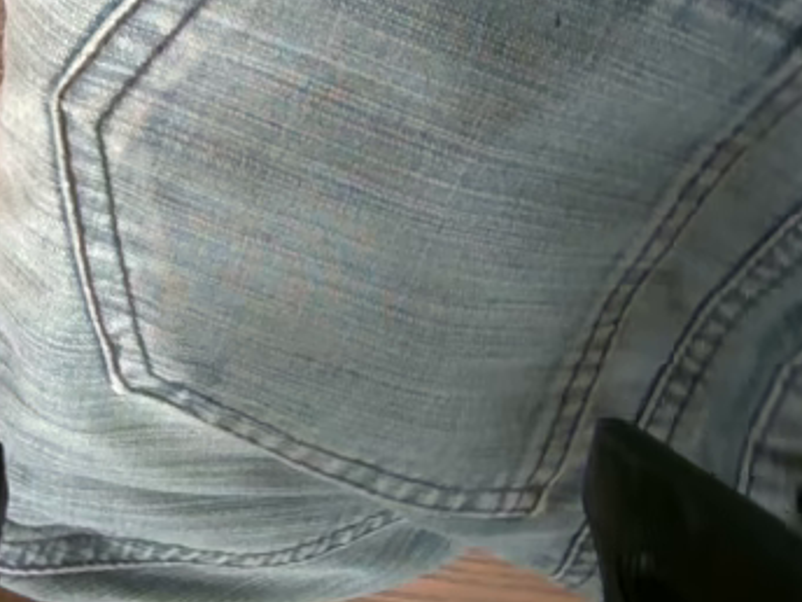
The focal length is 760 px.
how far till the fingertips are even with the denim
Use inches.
Approx. 3.0 in

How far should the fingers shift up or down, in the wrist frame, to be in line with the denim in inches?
0.8 in up

